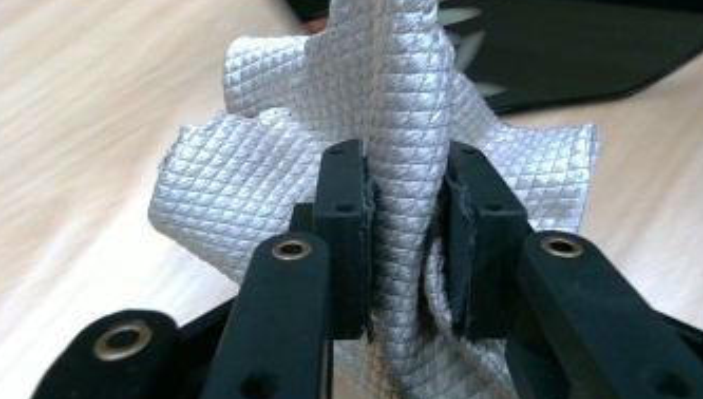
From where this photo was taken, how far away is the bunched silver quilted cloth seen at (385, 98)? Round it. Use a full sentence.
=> The z-distance from the camera to the bunched silver quilted cloth seen at (385, 98) is 0.09m.
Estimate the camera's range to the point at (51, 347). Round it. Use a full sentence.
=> The range from the camera to the point at (51, 347) is 0.15m.
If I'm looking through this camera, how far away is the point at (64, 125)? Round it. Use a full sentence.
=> Measured from the camera, the point at (64, 125) is 0.19m away.
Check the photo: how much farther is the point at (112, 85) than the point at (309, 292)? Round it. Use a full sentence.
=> Measured from the camera, the point at (112, 85) sits behind the point at (309, 292) by 0.14m.
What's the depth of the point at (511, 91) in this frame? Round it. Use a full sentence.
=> The range from the camera to the point at (511, 91) is 0.18m.
